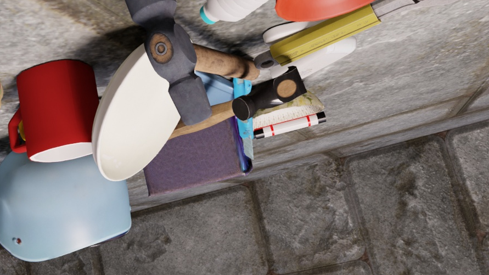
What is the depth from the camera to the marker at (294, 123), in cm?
86.4
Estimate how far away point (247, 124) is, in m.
0.794
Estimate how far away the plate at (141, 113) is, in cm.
57.0
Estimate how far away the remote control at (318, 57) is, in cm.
73.0
